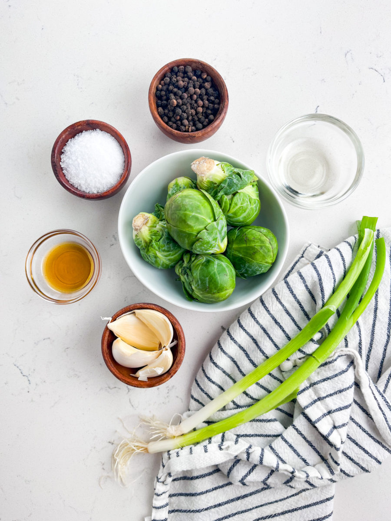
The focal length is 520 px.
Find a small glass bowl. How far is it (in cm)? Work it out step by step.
Location: (315, 161)
Edges: (268, 173), (362, 148)
Span in the image = √((362 - 268)² + (173 - 148)²) = 97 px
Actual span ≈ 8.2 cm
Distance = focal length · actual span / span in the image = 520 · 8.2 / 97 = 44.0 cm
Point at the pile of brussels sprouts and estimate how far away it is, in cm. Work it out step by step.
Location: (207, 231)
Edges: (184, 294), (233, 166)
Span in the image = √((233 - 184)² + (294 - 166)²) = 137 px
Actual span ≈ 9.8 cm
Distance = focal length · actual span / span in the image = 520 · 9.8 / 137 = 37.2 cm
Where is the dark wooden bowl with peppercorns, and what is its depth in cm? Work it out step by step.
Location: (187, 100)
Edges: (179, 60), (198, 142)
Span in the image = √((198 - 179)² + (142 - 60)²) = 84 px
Actual span ≈ 6.5 cm
Distance = focal length · actual span / span in the image = 520 · 6.5 / 84 = 40.2 cm
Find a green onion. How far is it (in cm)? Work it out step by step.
Location: (275, 360)
Edges: (123, 481), (383, 266)
Span in the image = √((383 - 123)² + (481 - 266)²) = 337 px
Actual span ≈ 26.0 cm
Distance = focal length · actual span / span in the image = 520 · 26.0 / 337 = 40.1 cm
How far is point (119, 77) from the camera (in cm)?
43.0
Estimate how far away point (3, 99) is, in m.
0.429
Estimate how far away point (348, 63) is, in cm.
43.8
